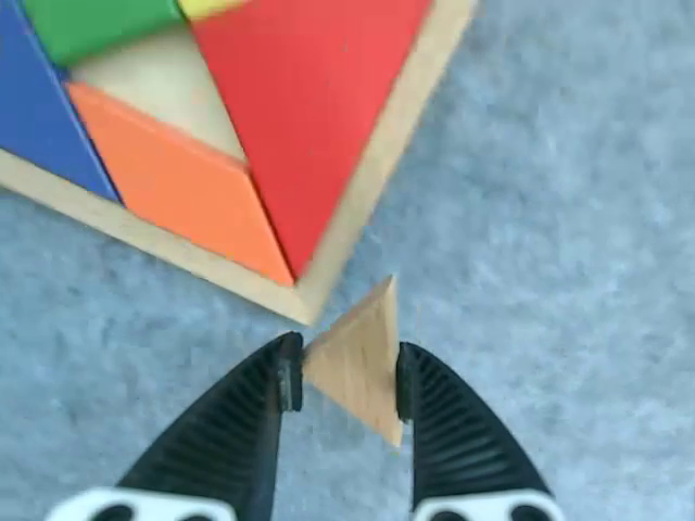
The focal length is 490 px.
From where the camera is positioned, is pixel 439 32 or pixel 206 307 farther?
pixel 206 307

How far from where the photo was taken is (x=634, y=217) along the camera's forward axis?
139 mm

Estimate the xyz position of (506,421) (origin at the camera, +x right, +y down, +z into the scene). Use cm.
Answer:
(5.0, 5.5, 16.7)

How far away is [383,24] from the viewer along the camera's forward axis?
116 millimetres

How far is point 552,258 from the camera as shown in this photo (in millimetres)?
144

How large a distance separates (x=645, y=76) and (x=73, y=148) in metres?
0.150

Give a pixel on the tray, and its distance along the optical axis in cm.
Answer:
(369, 163), 12.9 cm

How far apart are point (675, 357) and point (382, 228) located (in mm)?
102

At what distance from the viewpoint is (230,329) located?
15.6 cm

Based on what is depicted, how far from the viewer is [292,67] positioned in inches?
4.73

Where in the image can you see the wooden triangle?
[358,364]

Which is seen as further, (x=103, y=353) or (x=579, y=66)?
(x=103, y=353)

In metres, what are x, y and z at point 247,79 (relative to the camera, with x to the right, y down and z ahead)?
(-0.028, -0.045, 0.121)

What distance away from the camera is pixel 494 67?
0.416 ft

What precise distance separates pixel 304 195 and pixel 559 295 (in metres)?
0.082

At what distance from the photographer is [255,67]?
0.120 m

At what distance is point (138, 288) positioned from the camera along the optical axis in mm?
153

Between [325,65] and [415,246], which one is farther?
[415,246]

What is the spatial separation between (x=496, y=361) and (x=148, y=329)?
4.41 inches
